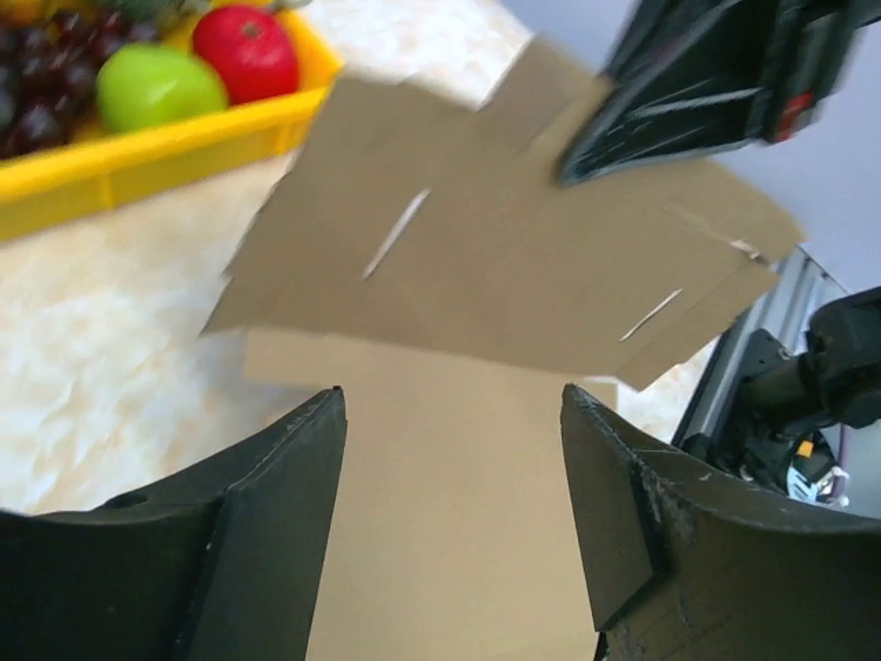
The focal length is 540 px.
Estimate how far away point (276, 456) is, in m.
0.10
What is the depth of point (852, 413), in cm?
41.1
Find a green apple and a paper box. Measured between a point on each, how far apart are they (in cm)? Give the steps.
Green apple: pixel (152, 86), depth ≈ 31.1 cm
Paper box: pixel (420, 271), depth ≈ 24.0 cm
Difference in the image plane ≈ 19.9 cm
Depth difference = 31.1 - 24.0 = 7.1 cm
Total distance = √(difference in the image plane² + depth difference²) = √(19.9² + 7.1²) = 21.1 cm
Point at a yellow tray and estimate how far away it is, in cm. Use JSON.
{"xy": [52, 186], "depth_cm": 27.0}
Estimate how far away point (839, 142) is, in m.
0.61
